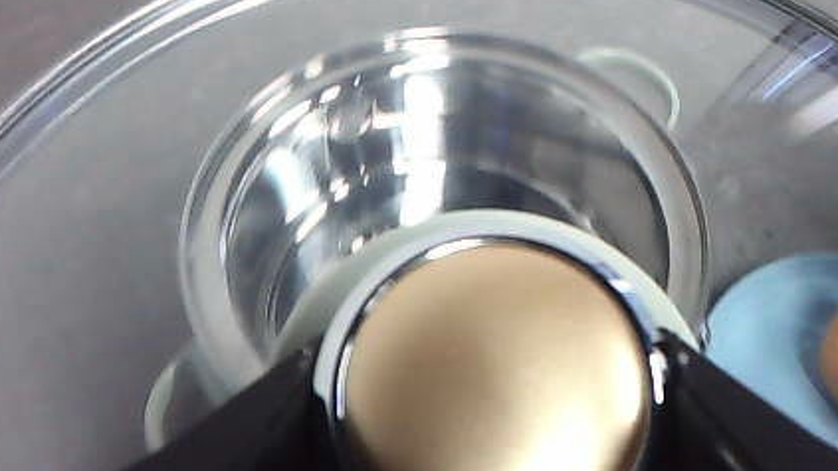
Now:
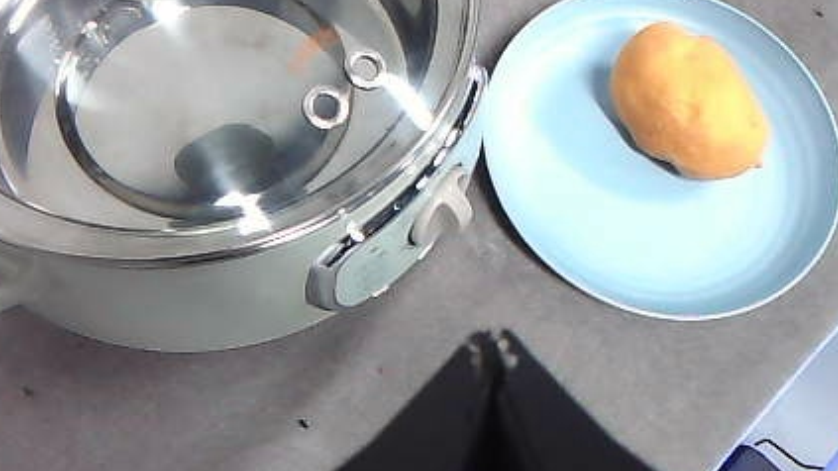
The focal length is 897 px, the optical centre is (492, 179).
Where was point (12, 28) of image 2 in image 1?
[300, 245]
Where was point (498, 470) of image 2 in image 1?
on the gripper
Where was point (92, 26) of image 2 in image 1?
[357, 248]
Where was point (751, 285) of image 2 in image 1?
out of view
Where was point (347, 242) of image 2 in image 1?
out of view
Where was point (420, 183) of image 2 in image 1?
hidden
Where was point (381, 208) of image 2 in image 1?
hidden
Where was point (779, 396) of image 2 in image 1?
out of view
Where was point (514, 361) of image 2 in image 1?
on the gripper
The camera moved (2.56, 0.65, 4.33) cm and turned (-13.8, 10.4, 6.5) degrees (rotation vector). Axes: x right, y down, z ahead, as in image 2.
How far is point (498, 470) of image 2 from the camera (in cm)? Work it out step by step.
Same point in image 1: it moves with the camera, so can't triangulate
Depth ≈ 11.4 cm
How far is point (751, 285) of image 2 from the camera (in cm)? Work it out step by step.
Same point in image 1: out of view, so can't triangulate
Depth ≈ 46.9 cm
